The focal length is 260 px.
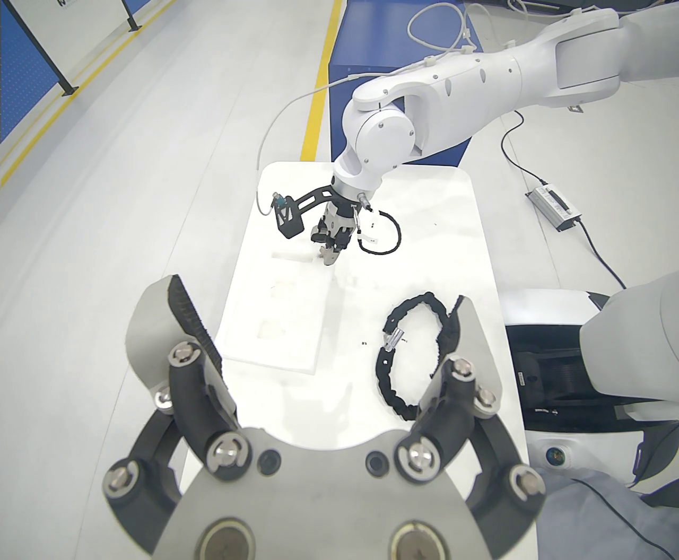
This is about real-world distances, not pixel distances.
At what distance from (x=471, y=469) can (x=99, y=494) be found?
134.7 cm

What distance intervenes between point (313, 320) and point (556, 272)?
1.423 meters

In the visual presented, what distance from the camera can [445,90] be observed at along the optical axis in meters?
0.294

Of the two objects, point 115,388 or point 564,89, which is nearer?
point 564,89

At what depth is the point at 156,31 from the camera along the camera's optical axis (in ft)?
9.305

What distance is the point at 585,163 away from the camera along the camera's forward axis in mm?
1578

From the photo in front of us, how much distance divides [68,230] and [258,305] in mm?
1798

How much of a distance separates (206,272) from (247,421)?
1037 mm

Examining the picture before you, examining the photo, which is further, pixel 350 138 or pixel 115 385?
pixel 115 385

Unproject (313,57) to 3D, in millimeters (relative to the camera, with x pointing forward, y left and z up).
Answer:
(2275, 101, 2132)

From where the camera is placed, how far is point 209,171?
1.649 metres

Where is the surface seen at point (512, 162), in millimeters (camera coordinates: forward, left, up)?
(1601, -1236, 808)

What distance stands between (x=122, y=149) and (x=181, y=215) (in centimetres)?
93.6

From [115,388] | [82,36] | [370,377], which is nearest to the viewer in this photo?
[370,377]

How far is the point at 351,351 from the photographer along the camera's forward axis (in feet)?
1.673

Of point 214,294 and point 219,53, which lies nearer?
point 214,294

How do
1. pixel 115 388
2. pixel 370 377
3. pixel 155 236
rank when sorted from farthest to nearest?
pixel 155 236 → pixel 115 388 → pixel 370 377

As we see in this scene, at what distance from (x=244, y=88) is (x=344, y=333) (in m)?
2.459

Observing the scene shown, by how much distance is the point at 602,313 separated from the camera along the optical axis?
0.457 m

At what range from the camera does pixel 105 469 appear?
0.943 meters

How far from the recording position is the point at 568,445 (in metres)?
0.605

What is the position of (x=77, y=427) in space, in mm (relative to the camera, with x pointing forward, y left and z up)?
(1009, 1068, -614)

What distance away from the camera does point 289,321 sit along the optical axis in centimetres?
51.0
